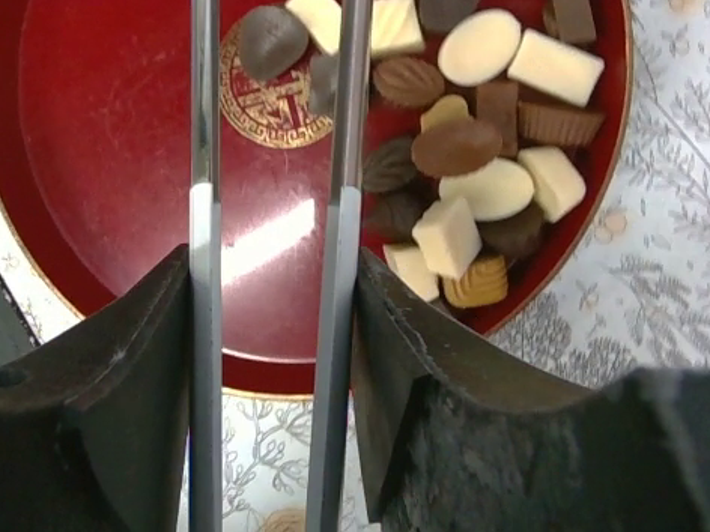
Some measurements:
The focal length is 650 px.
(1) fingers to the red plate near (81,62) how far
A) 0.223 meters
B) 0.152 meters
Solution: A) 0.223 meters
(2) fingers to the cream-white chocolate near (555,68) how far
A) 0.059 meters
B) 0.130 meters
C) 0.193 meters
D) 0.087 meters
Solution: C) 0.193 meters
